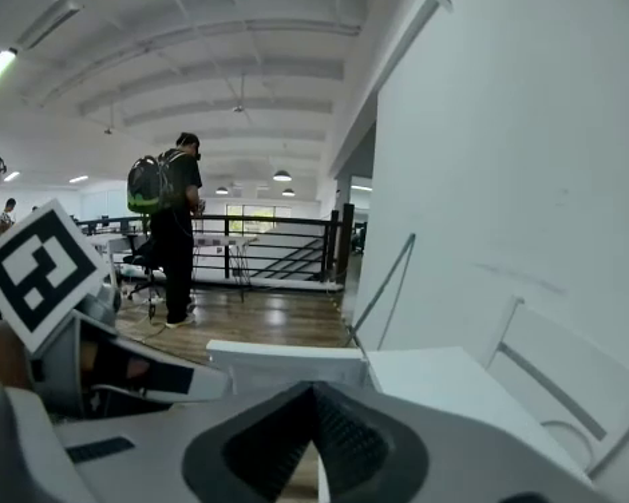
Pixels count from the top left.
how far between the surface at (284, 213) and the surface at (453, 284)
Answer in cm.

approx. 533.2 cm

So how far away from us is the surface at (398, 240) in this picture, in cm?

approx. 101.9 cm

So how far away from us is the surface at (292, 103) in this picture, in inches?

approx. 149.6 in

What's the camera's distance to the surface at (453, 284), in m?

approx. 0.579 m

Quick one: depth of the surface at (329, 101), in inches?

approx. 144.4 in

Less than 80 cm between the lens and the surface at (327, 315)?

no

